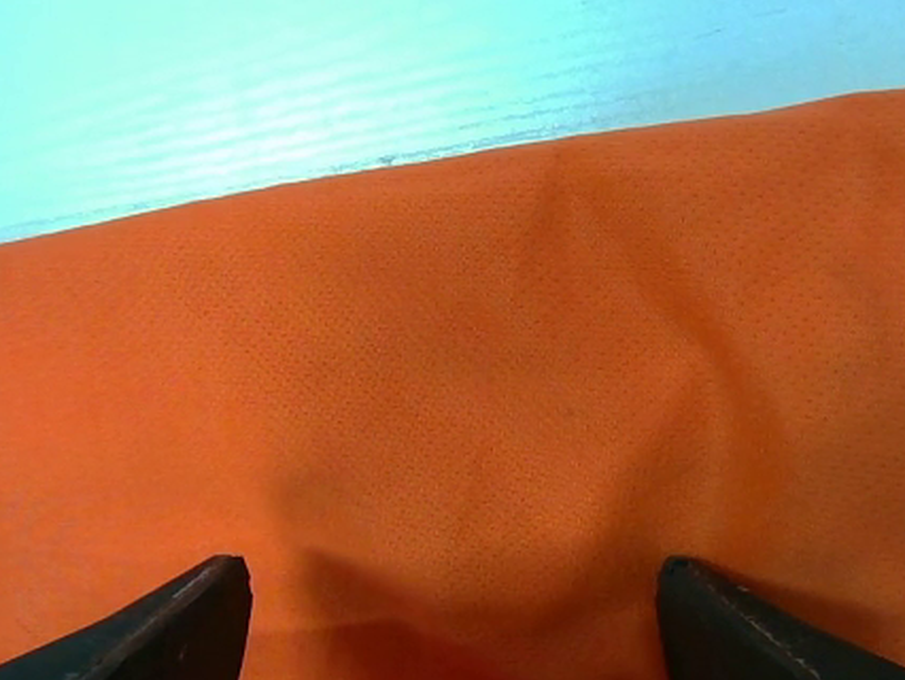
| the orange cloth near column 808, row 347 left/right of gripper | right |
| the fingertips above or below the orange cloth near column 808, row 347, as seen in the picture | below |
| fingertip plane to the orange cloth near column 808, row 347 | 0.6 in |
